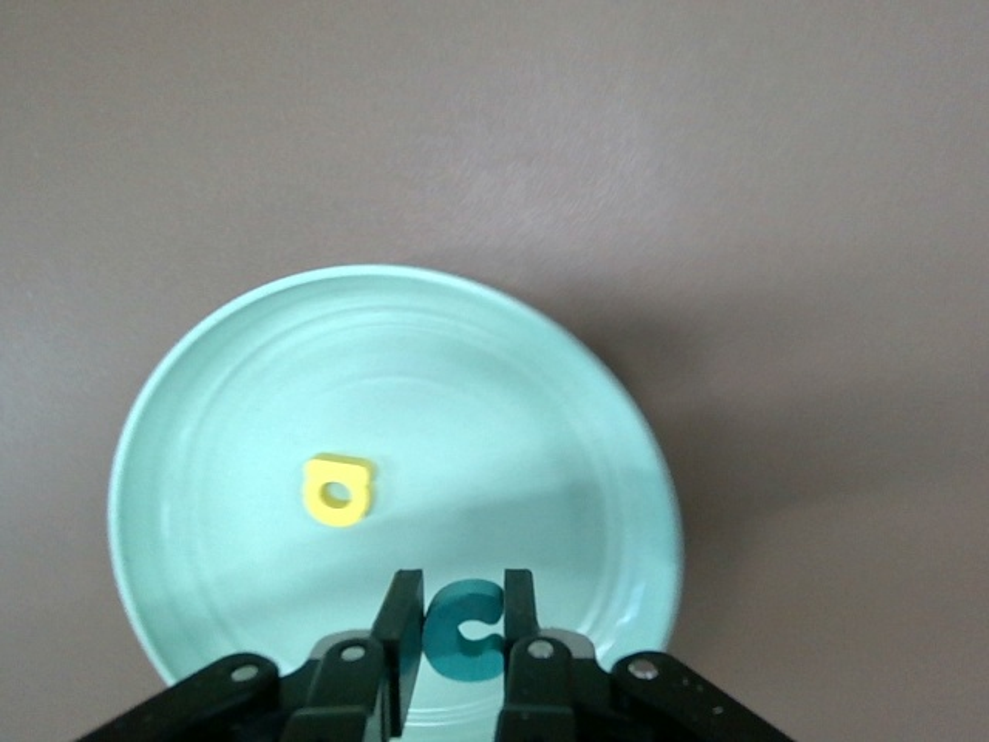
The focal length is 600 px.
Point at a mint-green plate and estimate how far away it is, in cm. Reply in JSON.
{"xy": [513, 455], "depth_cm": 21.5}
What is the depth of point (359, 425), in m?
0.219
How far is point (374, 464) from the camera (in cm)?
22.1
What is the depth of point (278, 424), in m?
0.221
